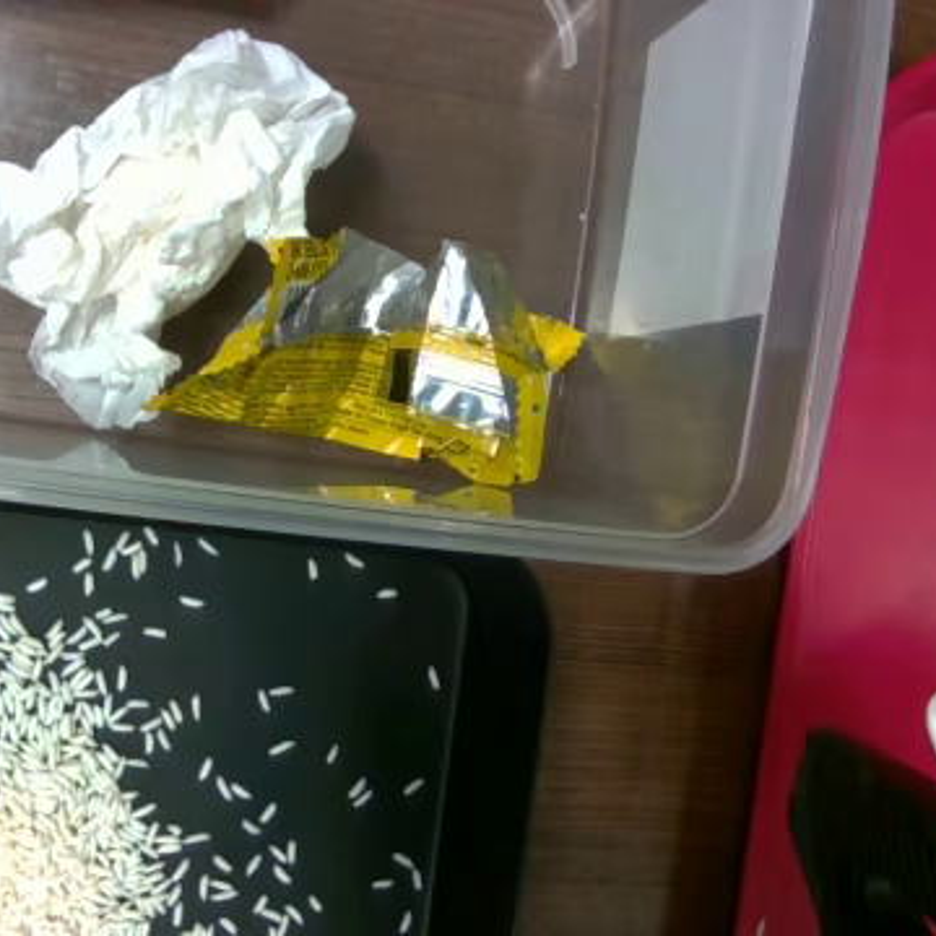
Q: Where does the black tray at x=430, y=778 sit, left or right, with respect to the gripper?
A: Right
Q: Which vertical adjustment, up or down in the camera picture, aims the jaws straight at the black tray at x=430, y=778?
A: Down
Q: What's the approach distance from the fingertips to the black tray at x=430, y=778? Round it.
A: 11 cm
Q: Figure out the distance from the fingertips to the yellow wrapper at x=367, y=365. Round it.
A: 12 cm
